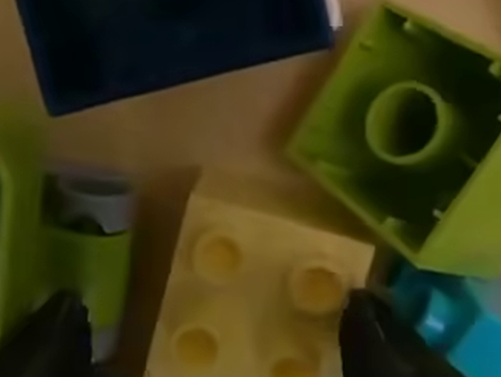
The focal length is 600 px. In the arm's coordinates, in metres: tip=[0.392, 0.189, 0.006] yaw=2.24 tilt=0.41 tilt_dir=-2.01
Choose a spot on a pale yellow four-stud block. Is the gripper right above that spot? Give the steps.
Pale yellow four-stud block: at (257, 308)
Where the gripper would land: (221, 300)
Error right in the image ~ 0.006 m
Error up in the image ~ -0.001 m
Image right, in the arm's axes = (cos(yaw), sin(yaw)) = (cos(2.24), sin(2.24)) = (-0.620, 0.784)
Image up, in the arm's axes = (-sin(yaw), cos(yaw)) = (-0.784, -0.620)
Move = error right * image right + error up * image up = 0.006 * (-0.620, 0.784) + (-0.001) * (-0.784, -0.620) = (-0.003, 0.005) m
New position = tip + move = (0.392, 0.189) + (-0.003, 0.005) = (0.389, 0.194) m
Distance to move = sqrt((-0.003)**2 + 0.005**2) = 0.006 m
Lined up (within 0.02 m)? 0.006 < 0.02, so yes
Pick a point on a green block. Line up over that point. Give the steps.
Green block: at (441, 131)
Where the gripper would land: (221, 300)
Error right in the image ~ 0.034 m
Error up in the image ~ 0.030 m
Image right, in the arm's axes = (cos(yaw), sin(yaw)) = (cos(2.24), sin(2.24)) = (-0.620, 0.784)
Image up, in the arm's axes = (-sin(yaw), cos(yaw)) = (-0.784, -0.620)
Move = error right * image right + error up * image up = 0.034 * (-0.620, 0.784) + 0.030 * (-0.784, -0.620) = (-0.045, 0.008) m
New position = tip + move = (0.392, 0.189) + (-0.045, 0.008) = (0.347, 0.197) m
Distance to move = sqrt((-0.045)**2 + 0.008**2) = 0.046 m
Already lined up (within 0.02 m)? 0.046 >= 0.02, so no
